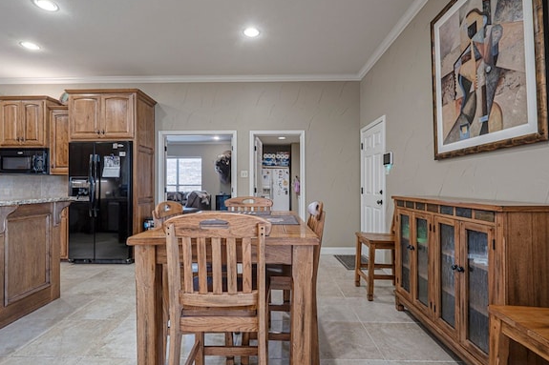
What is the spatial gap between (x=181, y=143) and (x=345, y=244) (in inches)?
246

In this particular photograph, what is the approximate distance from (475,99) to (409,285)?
1.46 metres

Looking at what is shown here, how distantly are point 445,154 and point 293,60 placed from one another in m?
2.44

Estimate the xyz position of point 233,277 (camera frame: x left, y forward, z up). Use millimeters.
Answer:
(183, 1290, -424)

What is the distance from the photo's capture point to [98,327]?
2.21m

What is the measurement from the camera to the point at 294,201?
26.8ft

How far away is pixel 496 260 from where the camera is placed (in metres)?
1.41

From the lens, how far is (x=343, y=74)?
4.54m

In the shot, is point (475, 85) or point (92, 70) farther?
point (92, 70)

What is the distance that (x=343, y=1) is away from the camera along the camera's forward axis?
8.93 ft

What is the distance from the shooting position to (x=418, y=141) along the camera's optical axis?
2.87 m

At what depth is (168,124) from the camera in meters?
4.56

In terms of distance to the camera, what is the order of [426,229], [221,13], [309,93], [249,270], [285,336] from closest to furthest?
[249,270] → [285,336] → [426,229] → [221,13] → [309,93]

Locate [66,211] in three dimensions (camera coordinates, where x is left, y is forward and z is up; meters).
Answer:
(3.00, 4.12, -0.41)

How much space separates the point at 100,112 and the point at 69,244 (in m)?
1.89

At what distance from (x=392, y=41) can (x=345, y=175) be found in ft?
6.50

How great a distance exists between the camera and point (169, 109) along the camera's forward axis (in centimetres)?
456

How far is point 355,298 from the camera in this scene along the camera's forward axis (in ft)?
9.21

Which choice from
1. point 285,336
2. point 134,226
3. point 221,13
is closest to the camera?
point 285,336

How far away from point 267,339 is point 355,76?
409cm

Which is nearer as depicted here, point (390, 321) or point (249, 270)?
point (249, 270)

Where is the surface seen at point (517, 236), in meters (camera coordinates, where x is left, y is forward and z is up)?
(-1.12, 1.37, -0.25)
